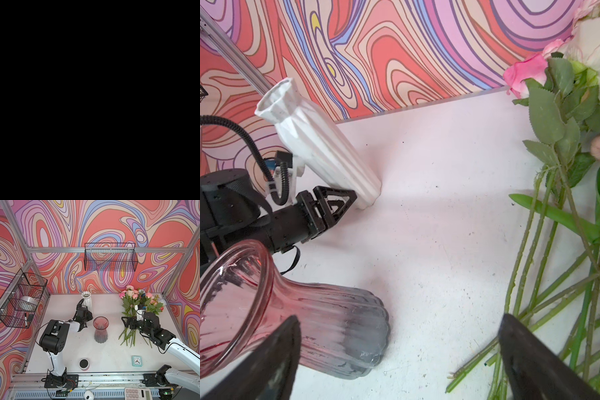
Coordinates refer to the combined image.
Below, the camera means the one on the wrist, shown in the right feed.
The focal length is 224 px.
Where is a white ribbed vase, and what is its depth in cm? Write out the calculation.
Position in the image: (324, 145)
Edges: (305, 163), (339, 129)
Apparent size = √((339 − 305)² + (163 − 129)²) = 48 px
True size ≈ 7.5 cm
Distance = focal length × true size ÷ apparent size = 224 × 7.5 ÷ 48 = 35.0 cm
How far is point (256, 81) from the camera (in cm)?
69.6
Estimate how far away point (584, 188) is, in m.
0.295
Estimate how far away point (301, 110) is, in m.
0.324
